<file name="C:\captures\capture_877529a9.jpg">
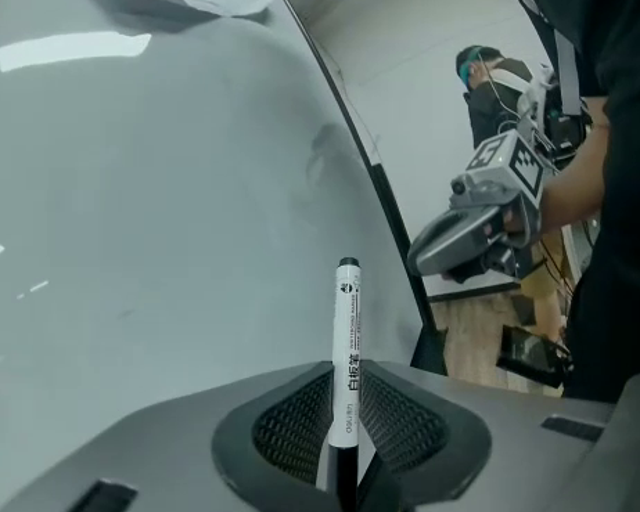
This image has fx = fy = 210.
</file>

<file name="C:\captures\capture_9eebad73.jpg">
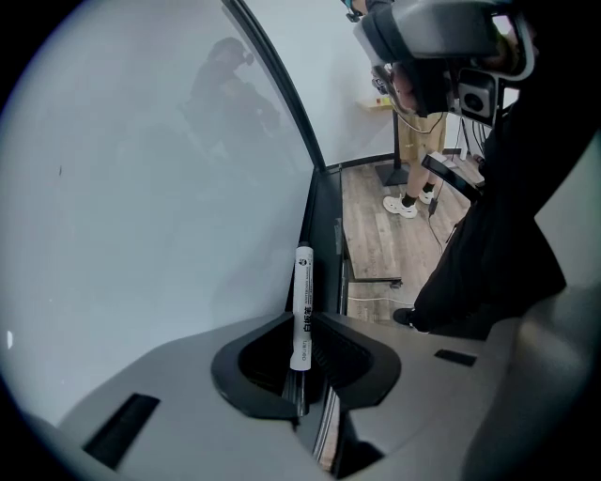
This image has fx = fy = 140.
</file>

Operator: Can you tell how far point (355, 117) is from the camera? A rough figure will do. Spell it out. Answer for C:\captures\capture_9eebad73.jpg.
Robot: One hundred seven centimetres.
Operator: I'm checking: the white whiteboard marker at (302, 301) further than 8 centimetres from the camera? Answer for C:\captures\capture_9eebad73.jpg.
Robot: Yes.
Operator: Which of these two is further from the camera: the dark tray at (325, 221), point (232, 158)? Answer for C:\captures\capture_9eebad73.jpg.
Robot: The dark tray at (325, 221).
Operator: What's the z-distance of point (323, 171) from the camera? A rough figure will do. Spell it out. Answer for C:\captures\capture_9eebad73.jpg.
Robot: Twenty-five centimetres.
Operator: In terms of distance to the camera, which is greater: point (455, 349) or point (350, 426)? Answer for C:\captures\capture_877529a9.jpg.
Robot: Point (455, 349).
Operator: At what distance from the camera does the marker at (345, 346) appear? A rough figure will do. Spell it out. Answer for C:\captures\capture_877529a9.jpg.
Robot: Eleven centimetres.
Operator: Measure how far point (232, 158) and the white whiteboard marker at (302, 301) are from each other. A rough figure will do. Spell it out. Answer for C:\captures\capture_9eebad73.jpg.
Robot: Twelve centimetres.
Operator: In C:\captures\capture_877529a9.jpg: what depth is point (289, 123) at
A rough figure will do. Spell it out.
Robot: Twenty centimetres.
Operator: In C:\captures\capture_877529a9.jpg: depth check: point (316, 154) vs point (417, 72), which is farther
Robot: Point (417, 72).
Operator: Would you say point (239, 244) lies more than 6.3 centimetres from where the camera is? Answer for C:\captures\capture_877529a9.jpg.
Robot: Yes.
